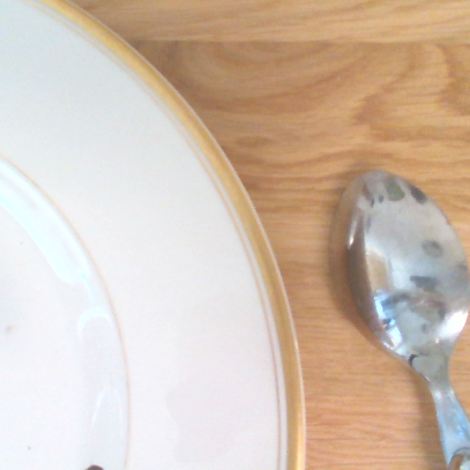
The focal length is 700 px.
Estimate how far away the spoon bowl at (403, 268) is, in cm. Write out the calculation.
Actual size: about 2.4 cm
Edge pixels: (376, 337), (469, 308)
Size in pixels = sqrt((469 - 376)^2 + (337 - 308)^2) = 97 px
Distance from the camera = focal length * actual size / size in pixels = 700 * 2.4 / 97 = 17.3 cm
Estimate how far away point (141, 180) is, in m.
0.18
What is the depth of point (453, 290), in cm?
17.9
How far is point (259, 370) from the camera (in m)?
0.17
